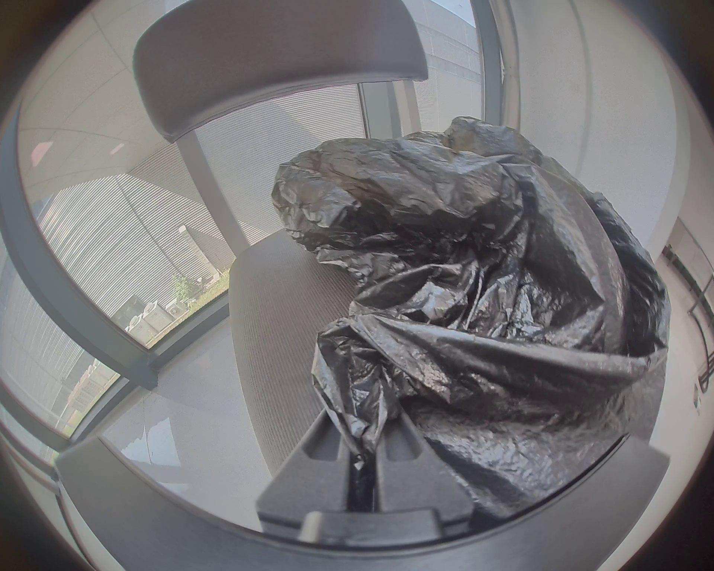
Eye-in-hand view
The distance from the camera to point 370,168 is 112 millimeters.
Point 229,410 appears at a camera distance of 465 millimeters.
In the depth comparison of point 275,132 and point 304,199, the closer one is point 304,199.
The Euclidean distance from point 275,132 to point 296,119 measures 103 millimeters.
The depth of point 298,122 minus the depth of point 477,194 comes out to 492 millimeters.
Taking depth into account, point 370,168 and point 298,122 are 778 millimeters apart.
